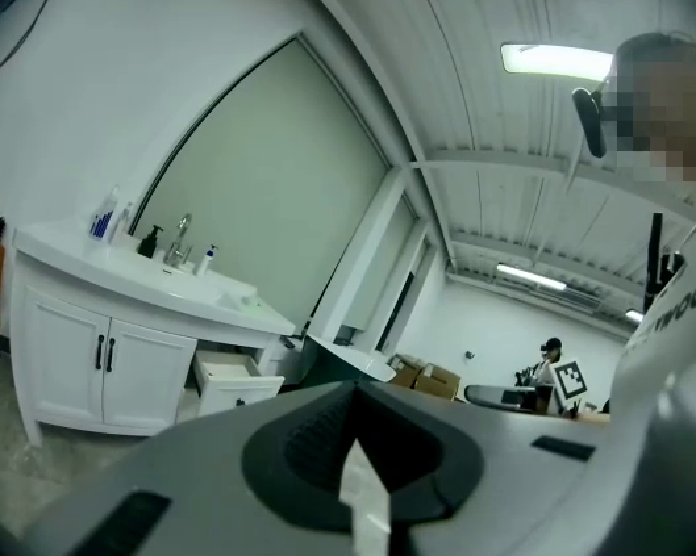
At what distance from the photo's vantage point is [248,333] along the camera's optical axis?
718mm

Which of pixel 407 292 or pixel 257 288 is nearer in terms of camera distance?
pixel 257 288

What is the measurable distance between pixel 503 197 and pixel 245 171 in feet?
8.438

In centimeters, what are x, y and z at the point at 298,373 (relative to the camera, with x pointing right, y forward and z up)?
(-45.5, 164.8, -85.8)

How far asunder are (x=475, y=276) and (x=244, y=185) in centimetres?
430.2

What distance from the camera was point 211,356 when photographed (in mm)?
668

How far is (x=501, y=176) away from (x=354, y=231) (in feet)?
5.542

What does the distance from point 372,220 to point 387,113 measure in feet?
3.327

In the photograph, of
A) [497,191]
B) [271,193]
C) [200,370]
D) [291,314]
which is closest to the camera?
[200,370]

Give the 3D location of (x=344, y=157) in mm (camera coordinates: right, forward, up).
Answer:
(-41, 1547, 1028)

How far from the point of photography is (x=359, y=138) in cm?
159.5

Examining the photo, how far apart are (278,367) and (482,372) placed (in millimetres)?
3798

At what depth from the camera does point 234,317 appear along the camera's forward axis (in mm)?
629

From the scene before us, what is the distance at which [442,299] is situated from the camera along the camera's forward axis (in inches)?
159.35

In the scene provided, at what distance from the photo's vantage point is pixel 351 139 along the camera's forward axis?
1545mm

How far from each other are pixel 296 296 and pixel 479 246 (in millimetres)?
2757

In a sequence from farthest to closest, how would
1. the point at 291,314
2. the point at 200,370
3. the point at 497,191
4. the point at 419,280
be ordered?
the point at 419,280 → the point at 497,191 → the point at 291,314 → the point at 200,370

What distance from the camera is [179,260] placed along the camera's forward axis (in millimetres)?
773

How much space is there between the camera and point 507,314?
3.281m

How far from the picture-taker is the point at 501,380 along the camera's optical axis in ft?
9.618

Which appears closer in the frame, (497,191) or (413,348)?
(497,191)

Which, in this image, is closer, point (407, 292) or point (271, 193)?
point (271, 193)

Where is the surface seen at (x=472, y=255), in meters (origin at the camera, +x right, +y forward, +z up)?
(2.309, 3.286, 0.434)
